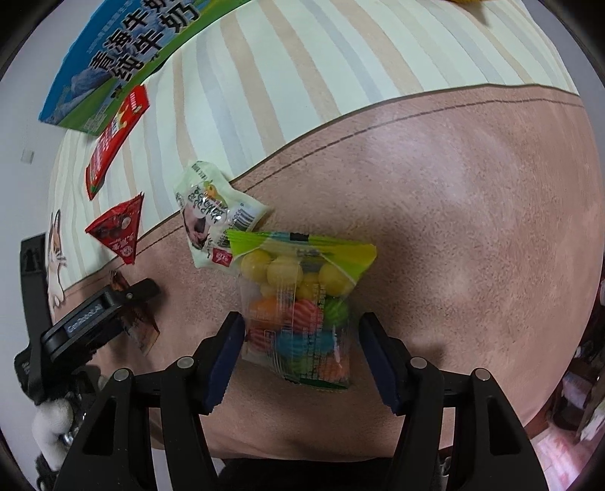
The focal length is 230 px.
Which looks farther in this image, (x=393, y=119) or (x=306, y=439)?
(x=306, y=439)

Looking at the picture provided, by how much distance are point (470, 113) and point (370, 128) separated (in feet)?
0.204

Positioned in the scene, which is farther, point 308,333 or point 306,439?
point 306,439

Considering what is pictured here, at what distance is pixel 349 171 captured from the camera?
10.8cm

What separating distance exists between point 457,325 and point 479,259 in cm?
3.6

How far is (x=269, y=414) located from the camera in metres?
0.139

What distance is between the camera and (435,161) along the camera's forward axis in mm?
96

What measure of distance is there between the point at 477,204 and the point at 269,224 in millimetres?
109

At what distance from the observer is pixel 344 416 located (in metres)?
0.125

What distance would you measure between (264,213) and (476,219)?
11.0cm

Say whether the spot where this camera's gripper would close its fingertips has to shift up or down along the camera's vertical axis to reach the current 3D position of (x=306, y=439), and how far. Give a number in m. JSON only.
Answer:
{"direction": "down", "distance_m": 0.103}

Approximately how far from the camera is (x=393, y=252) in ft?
0.347

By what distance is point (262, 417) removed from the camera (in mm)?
141

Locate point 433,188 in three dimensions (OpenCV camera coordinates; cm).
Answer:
(6.3, -3.1, 9.8)

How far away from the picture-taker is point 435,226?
0.100 m

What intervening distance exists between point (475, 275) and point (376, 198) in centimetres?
6.5

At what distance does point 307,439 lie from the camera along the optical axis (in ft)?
0.439

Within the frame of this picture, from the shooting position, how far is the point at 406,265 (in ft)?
0.344

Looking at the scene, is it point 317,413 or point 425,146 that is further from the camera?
point 317,413

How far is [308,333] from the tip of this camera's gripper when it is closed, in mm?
29

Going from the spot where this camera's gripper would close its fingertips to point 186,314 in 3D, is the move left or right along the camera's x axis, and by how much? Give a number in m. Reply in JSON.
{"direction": "left", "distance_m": 0.083}

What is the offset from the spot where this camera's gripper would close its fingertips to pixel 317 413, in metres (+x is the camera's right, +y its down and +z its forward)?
(0.009, 0.070, 0.001)

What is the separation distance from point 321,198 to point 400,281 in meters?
0.056

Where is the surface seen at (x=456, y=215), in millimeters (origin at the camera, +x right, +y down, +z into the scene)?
(75, -18, 97)

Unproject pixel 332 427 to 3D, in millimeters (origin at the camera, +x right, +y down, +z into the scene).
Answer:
(21, 121, 128)
